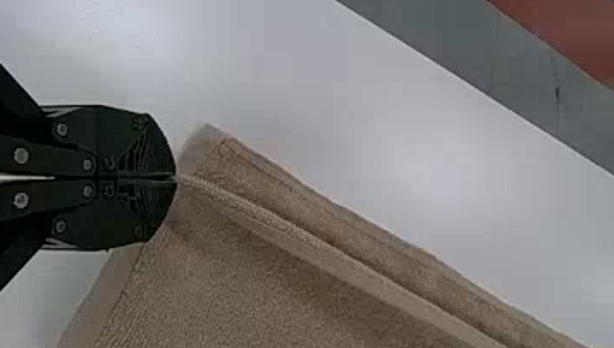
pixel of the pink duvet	Pink duvet not visible.
farther object (pixel x=375, y=314 | pixel x=585, y=228)	Pixel x=585, y=228.
pixel of the towel	x=277, y=300
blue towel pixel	No blue towel visible.
camera depth of pixel x=387, y=255	29 cm.
